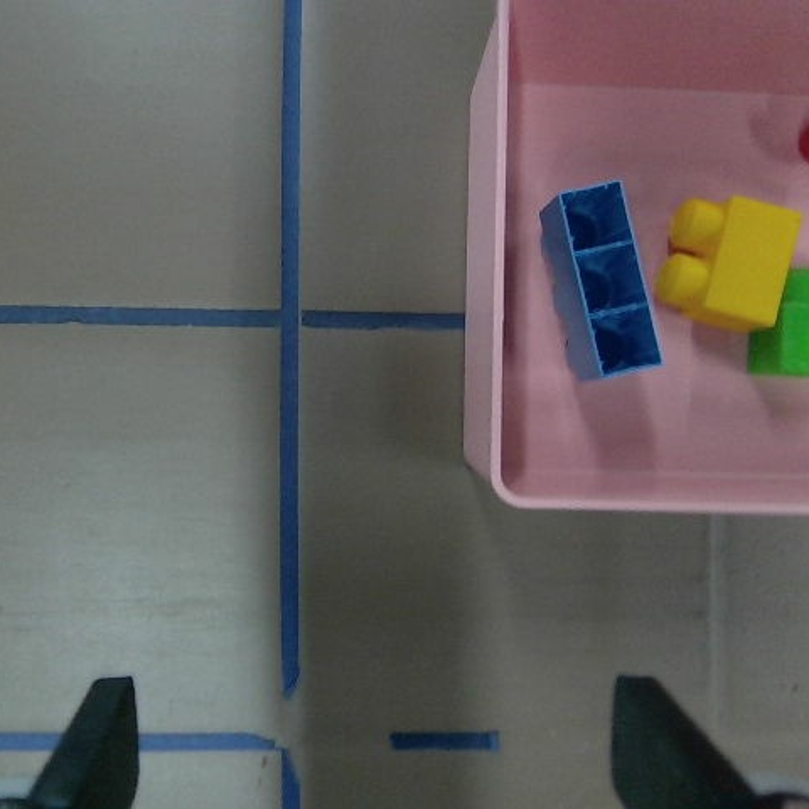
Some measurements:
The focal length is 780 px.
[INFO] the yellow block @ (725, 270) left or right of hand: right
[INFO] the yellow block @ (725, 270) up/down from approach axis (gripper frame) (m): 0.10 up
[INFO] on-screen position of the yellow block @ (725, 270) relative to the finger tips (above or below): above
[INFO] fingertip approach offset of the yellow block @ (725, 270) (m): 0.26
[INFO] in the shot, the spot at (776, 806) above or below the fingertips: below
